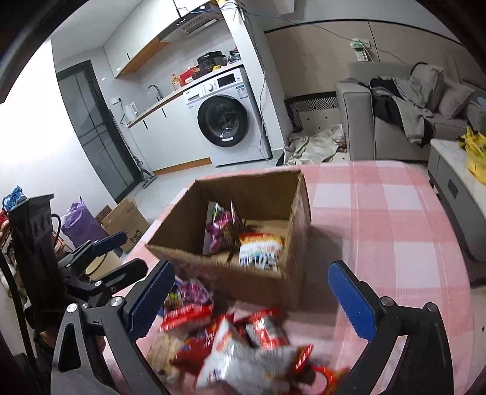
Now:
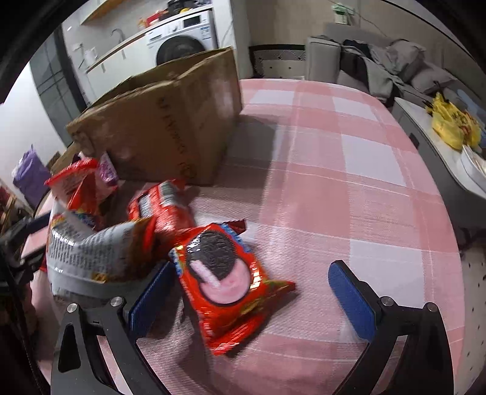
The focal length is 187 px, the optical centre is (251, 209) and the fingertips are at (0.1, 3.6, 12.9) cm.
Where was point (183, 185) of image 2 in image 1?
[276, 313]
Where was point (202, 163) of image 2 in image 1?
[291, 300]
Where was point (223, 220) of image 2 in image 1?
[310, 340]
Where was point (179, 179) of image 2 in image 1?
[271, 309]
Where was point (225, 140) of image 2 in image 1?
[304, 269]
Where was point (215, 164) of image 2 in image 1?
[299, 294]
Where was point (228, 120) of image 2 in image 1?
[304, 249]
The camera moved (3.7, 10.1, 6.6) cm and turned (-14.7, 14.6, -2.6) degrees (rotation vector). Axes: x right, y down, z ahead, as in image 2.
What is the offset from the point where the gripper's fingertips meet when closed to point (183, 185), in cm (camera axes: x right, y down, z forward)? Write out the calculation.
Same point in image 1: (276, 313)
Lens distortion: too large to triangulate
Depth ~ 17.8 cm
Right of the camera ~ -6.8 cm
Down from the camera ~ -2.5 cm
Offset = (right, down, depth) - fingertips = (-6.8, -2.5, 17.8) - (0.1, 3.6, 12.9) = (-6.9, -6.1, 4.9) cm
Between the fingers? no
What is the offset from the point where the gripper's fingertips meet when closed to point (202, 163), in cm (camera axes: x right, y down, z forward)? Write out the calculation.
Same point in image 1: (291, 300)
Lens distortion: too large to triangulate
Depth ~ 16.3 cm
Right of the camera ~ -4.5 cm
Down from the camera ~ -4.2 cm
Offset = (right, down, depth) - fingertips = (-4.5, -4.2, 16.3) - (0.1, 3.6, 12.9) = (-4.6, -7.8, 3.4) cm
Between the fingers? no
